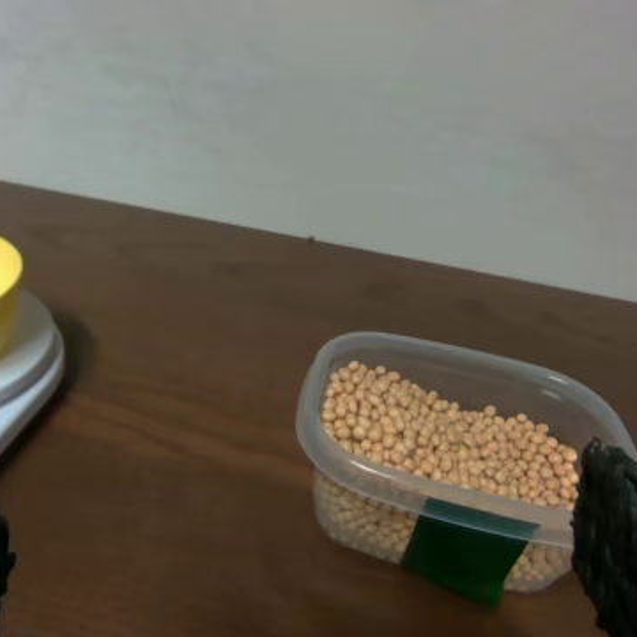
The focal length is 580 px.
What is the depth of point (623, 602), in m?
0.084
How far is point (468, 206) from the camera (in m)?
0.561
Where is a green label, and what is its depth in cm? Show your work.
Location: (460, 556)
Edge pixels: (418, 524), (512, 565)
Size in the image = √((512 - 418)² + (565 - 524)²) = 103 px
Actual size ≈ 4.6 cm
Distance = focal length · actual size / size in the image = 580 · 4.6 / 103 = 25.9 cm
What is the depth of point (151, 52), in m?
0.552
